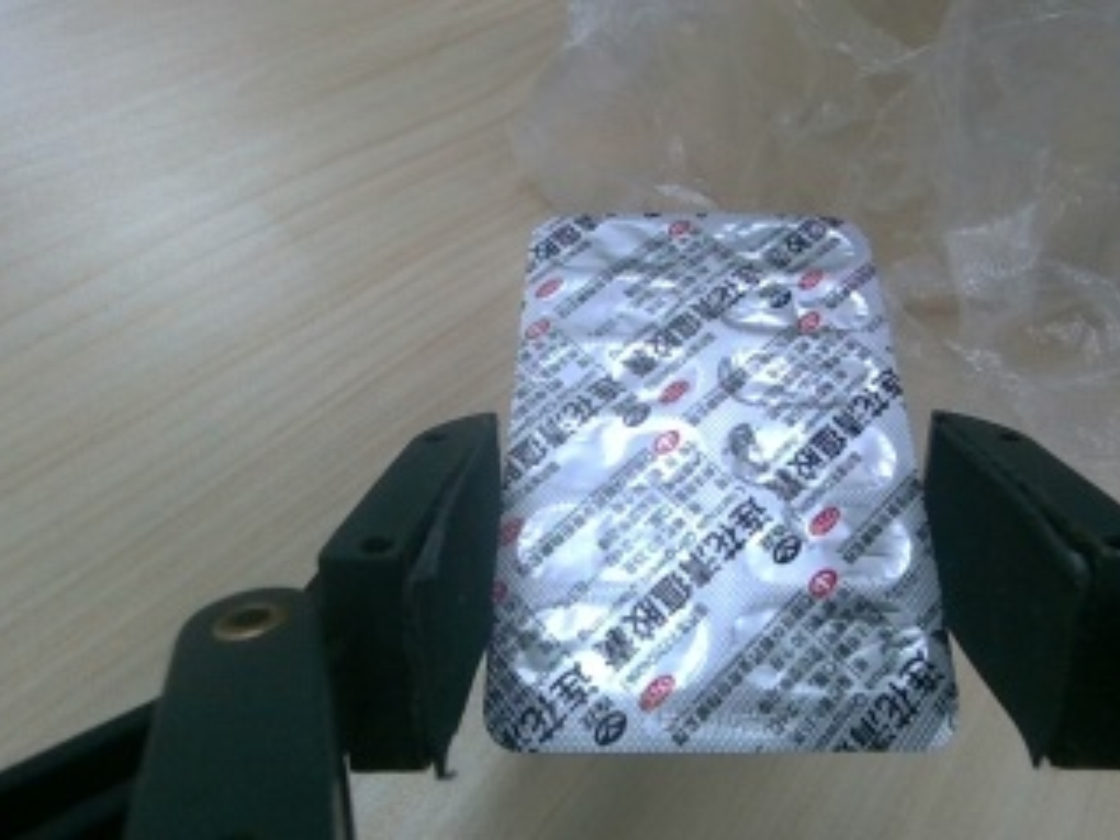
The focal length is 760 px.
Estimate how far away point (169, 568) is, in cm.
15.8
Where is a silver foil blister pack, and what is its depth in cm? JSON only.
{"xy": [715, 596], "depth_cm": 8.9}
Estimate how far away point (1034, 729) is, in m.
0.075
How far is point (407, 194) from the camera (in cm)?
24.1
